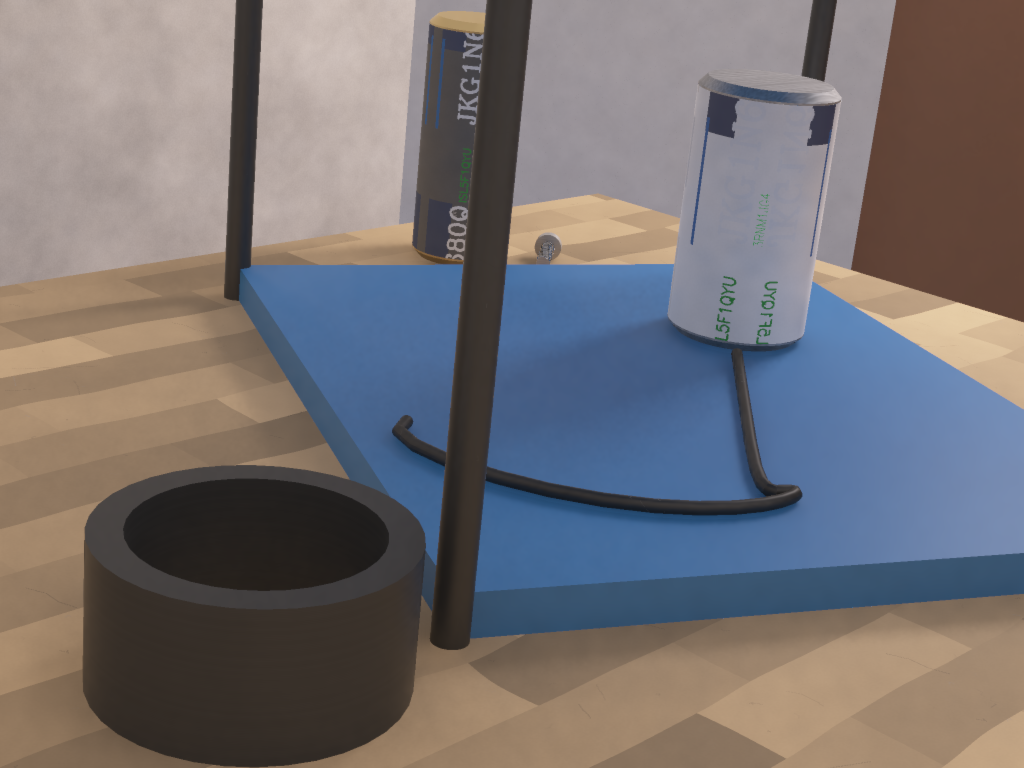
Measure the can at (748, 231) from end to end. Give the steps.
Actual size ≈ 13.1 cm
Opposite edges: (732, 349), (772, 71)
Size in the image = sqrt((772 - 732)^2 + (349 - 71)^2) = 281 px
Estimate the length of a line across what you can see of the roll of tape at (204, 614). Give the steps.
Actual size ≈ 9.4 cm
Opposite edges: (83, 613), (419, 618)
Size in the image = sqrt((419 - 83)^2 + (618 - 613)^2) = 336 px
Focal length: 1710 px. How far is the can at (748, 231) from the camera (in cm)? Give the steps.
Depth = focal length * actual size / size in the image = 1710 * 13.1 / 281 = 79.7 cm
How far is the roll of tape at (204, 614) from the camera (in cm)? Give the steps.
Depth = focal length * actual size / size in the image = 1710 * 9.4 / 336 = 47.8 cm
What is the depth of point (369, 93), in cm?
125.4
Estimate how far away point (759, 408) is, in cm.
72.9
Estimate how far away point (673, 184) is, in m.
3.566
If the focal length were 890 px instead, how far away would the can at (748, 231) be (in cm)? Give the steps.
Depth = focal length * actual size / size in the image = 890 * 13.1 / 281 = 41.5 cm
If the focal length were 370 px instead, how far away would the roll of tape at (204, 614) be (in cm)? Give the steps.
Depth = focal length * actual size / size in the image = 370 * 9.4 / 336 = 10.4 cm
